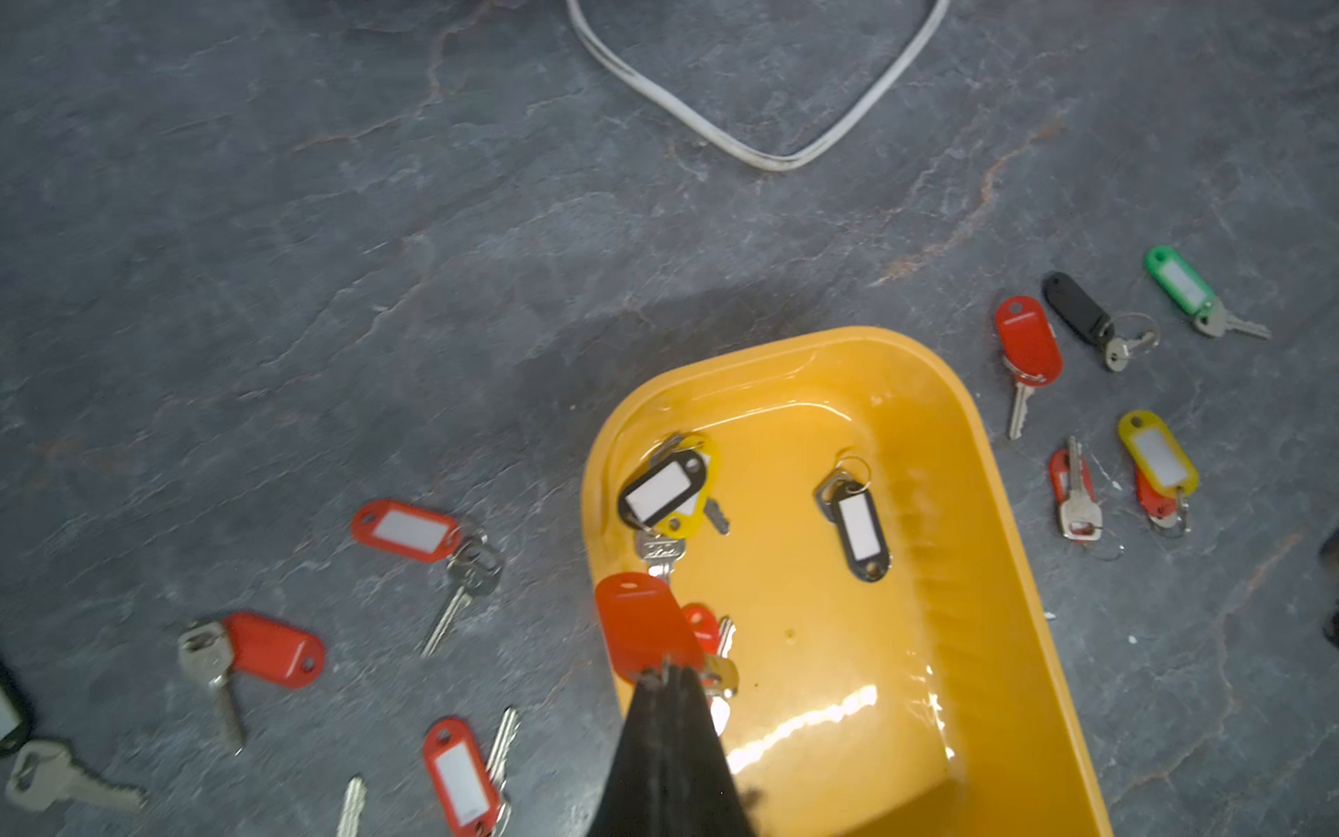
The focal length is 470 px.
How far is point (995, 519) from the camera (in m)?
0.191
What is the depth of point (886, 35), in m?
0.290
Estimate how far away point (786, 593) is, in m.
0.235
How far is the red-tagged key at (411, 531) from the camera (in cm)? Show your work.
Actual size ≈ 5.1 cm
Edges: (355, 516), (459, 545)
Apparent size = sqrt((459 - 355)^2 + (545 - 516)^2) = 108 px
Distance from the camera = focal length * actual size / apparent size = 470 * 5.1 / 108 = 22.2 cm
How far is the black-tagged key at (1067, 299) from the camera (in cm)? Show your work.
Actual size ≈ 4.9 cm
Edges: (1045, 277), (1107, 338)
Apparent size = sqrt((1107 - 1045)^2 + (338 - 277)^2) = 87 px
Distance from the camera = focal length * actual size / apparent size = 470 * 4.9 / 87 = 26.5 cm
